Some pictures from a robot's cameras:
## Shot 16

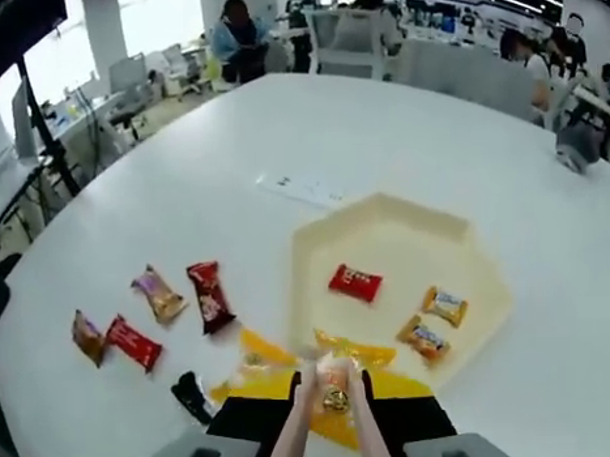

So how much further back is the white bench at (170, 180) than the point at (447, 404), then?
About 27.8 cm.
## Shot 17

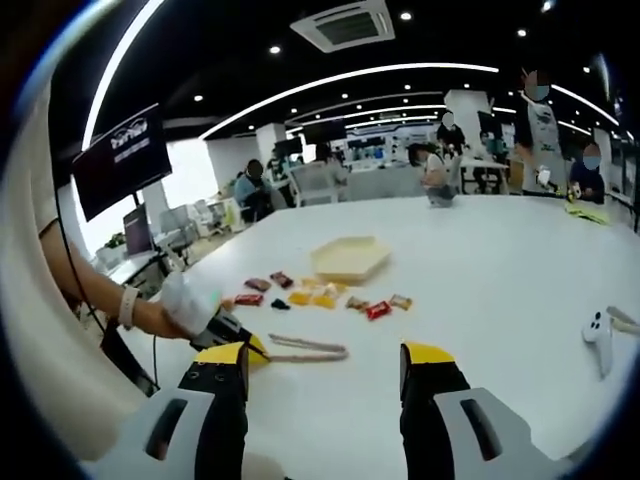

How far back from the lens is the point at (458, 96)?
That's 341.5 cm.
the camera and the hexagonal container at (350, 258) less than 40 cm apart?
No.
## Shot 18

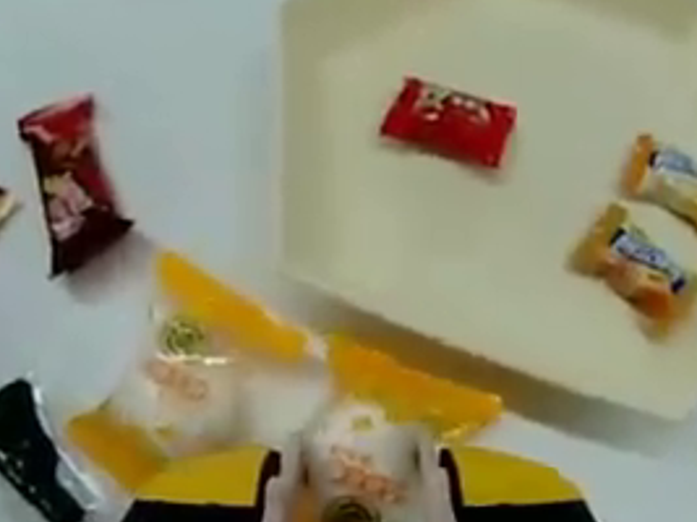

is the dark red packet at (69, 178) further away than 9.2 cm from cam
Yes.
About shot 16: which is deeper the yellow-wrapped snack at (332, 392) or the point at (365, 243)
It would be the point at (365, 243).
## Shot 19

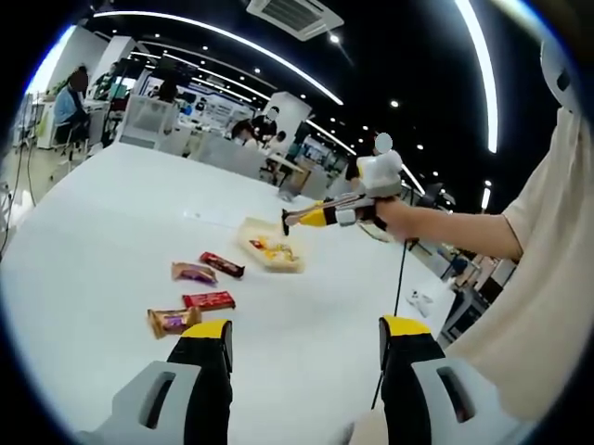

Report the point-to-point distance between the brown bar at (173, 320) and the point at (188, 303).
About 5.3 cm apart.
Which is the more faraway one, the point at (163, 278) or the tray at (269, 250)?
Farther: the tray at (269, 250)
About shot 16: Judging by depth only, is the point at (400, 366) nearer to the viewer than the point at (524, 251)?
Yes.
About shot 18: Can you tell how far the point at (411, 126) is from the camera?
Depth: 18.8 cm.
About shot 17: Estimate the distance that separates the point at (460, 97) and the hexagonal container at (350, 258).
Looks like 572.5 cm.
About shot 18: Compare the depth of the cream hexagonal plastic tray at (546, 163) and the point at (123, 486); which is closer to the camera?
The point at (123, 486), I think.
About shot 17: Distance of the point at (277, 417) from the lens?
It's roughly 21.1 cm from the lens.
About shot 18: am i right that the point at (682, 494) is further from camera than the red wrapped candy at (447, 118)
No.
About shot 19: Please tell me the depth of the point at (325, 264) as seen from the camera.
It's roughly 62.4 cm from the lens.
